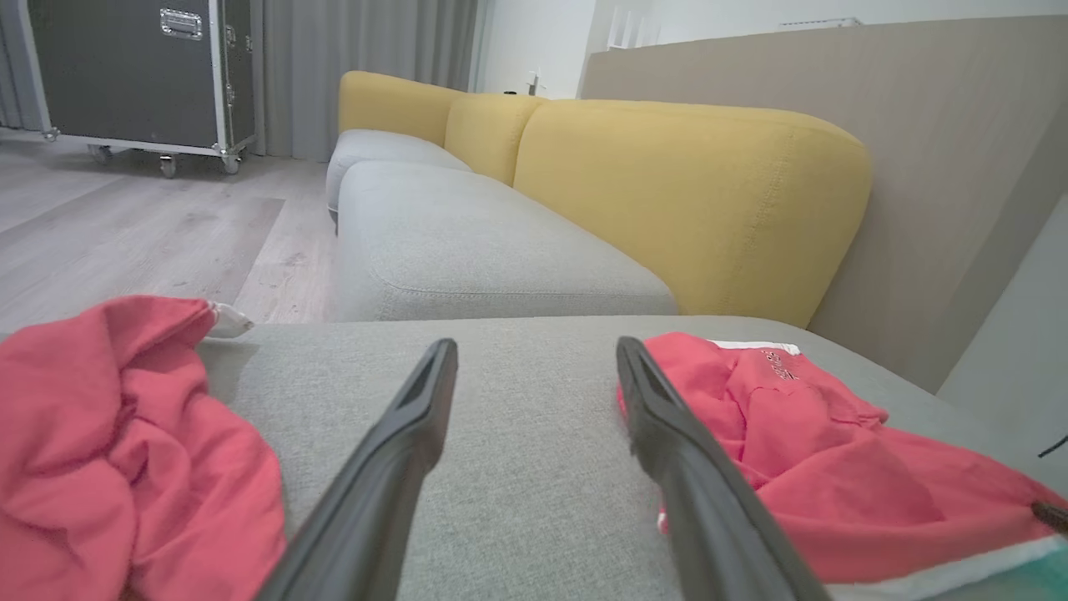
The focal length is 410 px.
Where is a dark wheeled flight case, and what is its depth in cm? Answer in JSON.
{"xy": [138, 63], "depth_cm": 164.0}
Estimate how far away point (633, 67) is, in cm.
142.2
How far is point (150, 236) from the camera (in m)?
1.265
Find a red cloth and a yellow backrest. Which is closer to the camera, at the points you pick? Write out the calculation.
Red cloth: pixel (143, 482), depth ≈ 15.4 cm
Yellow backrest: pixel (717, 189), depth ≈ 73.5 cm
Compare the depths: 15.4 < 73.5
Closer to the camera: red cloth
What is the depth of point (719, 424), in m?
0.244
